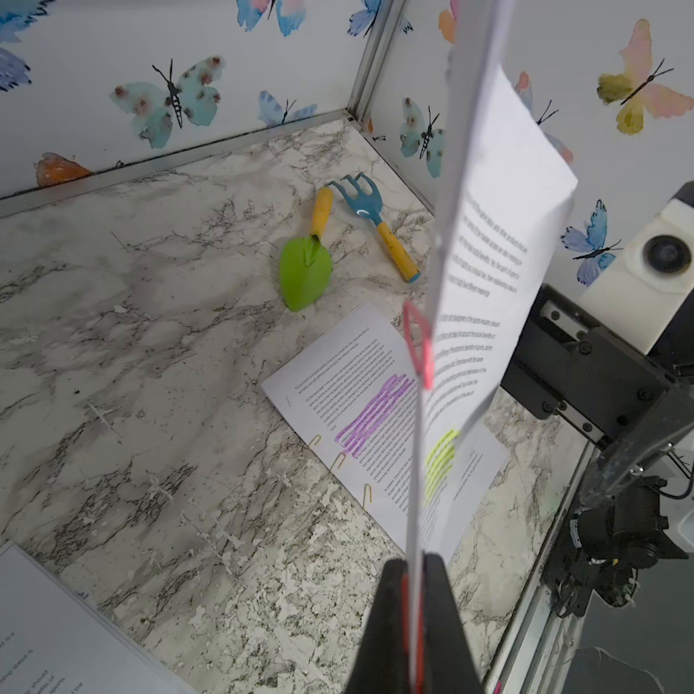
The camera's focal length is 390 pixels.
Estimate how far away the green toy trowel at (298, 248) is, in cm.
53.2
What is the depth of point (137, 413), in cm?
39.2
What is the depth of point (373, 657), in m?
0.06
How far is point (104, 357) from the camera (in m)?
0.40
